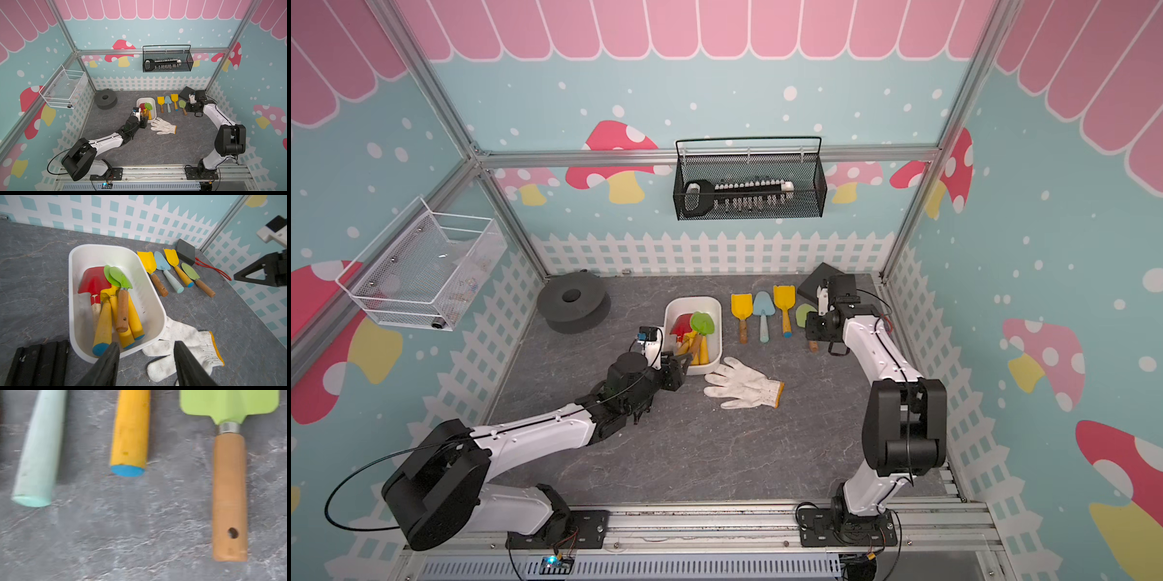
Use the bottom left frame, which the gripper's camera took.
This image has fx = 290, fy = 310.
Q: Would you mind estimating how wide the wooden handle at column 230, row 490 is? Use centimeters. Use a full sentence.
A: The breadth of the wooden handle at column 230, row 490 is about 2.2cm.
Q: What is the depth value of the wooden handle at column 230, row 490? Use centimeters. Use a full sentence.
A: From where the picture was taken, the wooden handle at column 230, row 490 is about 19.6cm away.
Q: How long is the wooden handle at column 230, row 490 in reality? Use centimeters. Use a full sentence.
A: The longest visible dimension of the wooden handle at column 230, row 490 is 8.1cm.
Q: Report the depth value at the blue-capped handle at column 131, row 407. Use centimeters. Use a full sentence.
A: The camera is separated from the blue-capped handle at column 131, row 407 by 21.1cm.
